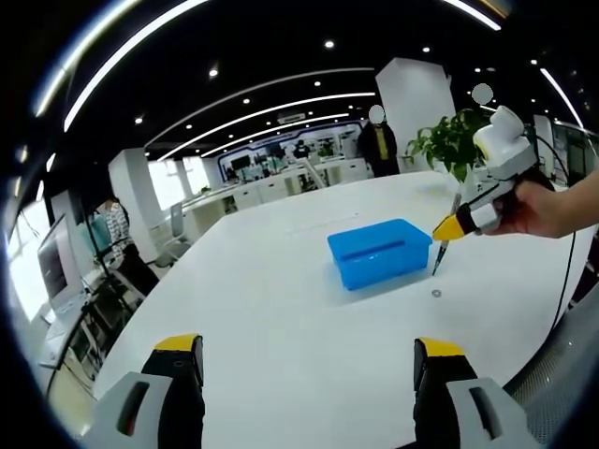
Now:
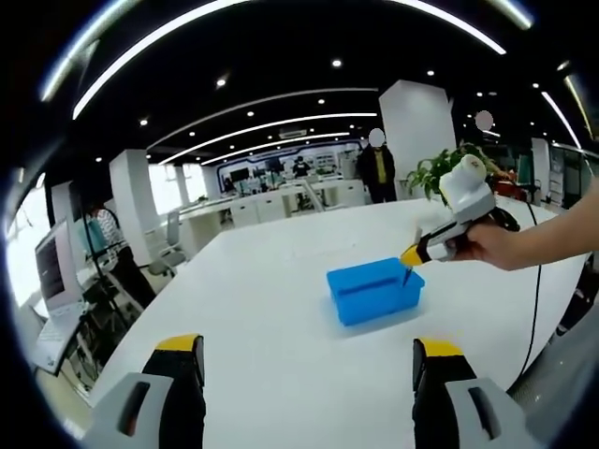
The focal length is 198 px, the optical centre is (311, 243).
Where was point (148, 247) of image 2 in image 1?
[153, 242]
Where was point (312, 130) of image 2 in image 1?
[310, 113]
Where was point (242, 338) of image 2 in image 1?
[242, 310]
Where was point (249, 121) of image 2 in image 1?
[246, 108]
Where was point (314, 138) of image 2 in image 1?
[314, 121]
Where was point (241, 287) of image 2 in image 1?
[242, 263]
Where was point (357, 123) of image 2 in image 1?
[355, 103]
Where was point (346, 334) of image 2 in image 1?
[351, 299]
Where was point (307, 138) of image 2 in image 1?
[306, 122]
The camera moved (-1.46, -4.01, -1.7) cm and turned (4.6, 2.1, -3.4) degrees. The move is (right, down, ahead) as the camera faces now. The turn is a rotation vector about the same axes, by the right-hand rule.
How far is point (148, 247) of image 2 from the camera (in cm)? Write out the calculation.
Match in image 1: (153, 242)
Lens distortion: too large to triangulate
Depth ≈ 283.6 cm
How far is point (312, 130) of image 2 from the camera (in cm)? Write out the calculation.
Match in image 1: (310, 113)
Lens distortion: too large to triangulate
Depth ≈ 473.2 cm
